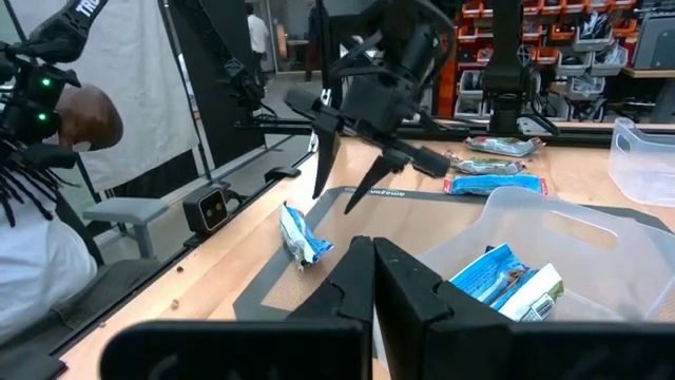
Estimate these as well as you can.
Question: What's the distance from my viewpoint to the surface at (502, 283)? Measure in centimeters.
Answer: That's 29.7 cm.

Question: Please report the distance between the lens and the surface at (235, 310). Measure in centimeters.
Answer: The surface at (235, 310) sits about 31.3 cm away.

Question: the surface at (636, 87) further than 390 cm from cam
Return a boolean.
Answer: False

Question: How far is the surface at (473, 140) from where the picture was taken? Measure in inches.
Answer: The camera is 26.2 in from the surface at (473, 140).

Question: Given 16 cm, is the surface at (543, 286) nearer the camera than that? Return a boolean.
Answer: False

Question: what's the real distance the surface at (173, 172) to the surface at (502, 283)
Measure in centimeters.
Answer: Somewhere around 272.8 cm.

